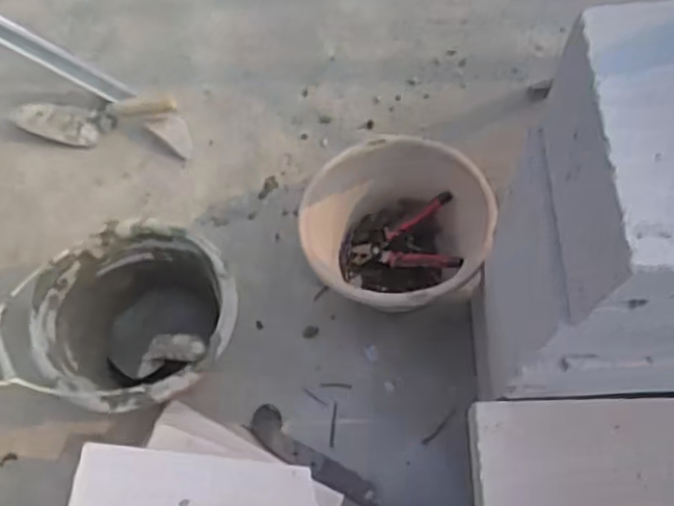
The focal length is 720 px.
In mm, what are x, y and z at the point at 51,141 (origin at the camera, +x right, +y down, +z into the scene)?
(-558, -217, 1406)

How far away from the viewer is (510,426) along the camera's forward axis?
0.929 metres

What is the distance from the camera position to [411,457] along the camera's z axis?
1.168m

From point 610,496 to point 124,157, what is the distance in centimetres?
102.9

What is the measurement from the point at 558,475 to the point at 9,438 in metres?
0.886

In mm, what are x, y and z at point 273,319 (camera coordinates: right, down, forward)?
(-112, 118, 1263)

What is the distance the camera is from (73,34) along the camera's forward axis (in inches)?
59.49

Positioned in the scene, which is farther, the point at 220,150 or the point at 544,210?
the point at 220,150

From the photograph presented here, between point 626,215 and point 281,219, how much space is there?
3.028 feet

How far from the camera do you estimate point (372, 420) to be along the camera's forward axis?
3.925ft

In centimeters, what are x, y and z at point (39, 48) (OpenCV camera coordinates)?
(-54.1, -37.2, 131.8)

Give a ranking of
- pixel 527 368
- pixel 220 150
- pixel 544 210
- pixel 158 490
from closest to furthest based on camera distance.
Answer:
1. pixel 544 210
2. pixel 527 368
3. pixel 158 490
4. pixel 220 150

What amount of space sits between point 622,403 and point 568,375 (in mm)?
223

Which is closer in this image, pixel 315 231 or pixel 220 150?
pixel 315 231

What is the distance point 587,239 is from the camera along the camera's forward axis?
0.532 m

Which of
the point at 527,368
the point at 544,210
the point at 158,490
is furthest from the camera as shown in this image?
the point at 158,490

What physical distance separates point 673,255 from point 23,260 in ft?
3.860

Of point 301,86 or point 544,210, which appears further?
point 301,86

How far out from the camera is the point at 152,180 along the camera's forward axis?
137.2 cm

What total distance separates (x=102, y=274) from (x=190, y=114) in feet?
1.371

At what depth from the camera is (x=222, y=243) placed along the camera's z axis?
1311 mm

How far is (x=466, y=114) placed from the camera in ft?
4.592

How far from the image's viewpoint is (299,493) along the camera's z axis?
3.003ft
